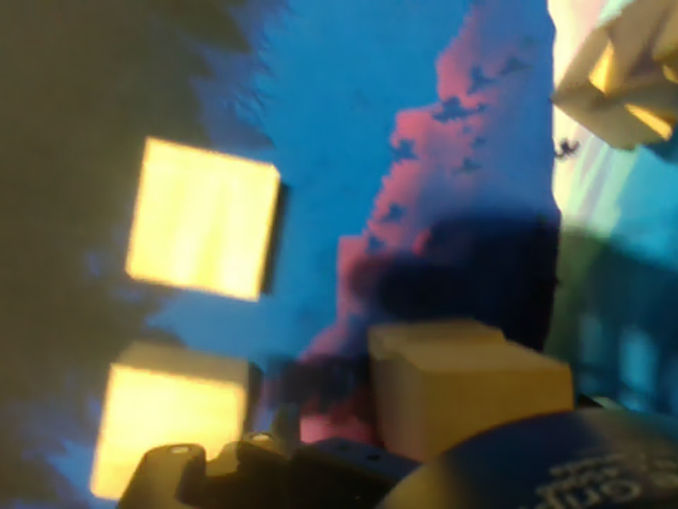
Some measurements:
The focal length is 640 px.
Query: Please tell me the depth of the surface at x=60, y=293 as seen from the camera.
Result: The camera is 33.5 cm from the surface at x=60, y=293.
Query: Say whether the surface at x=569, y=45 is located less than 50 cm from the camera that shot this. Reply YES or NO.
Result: YES.
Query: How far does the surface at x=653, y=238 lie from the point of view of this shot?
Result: The surface at x=653, y=238 sits about 38.1 cm away.
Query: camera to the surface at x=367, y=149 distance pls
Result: Roughly 35.5 cm from the viewpoint.
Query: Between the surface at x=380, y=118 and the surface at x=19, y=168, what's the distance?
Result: About 19.4 cm.
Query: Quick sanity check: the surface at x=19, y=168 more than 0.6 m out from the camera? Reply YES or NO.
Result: NO.
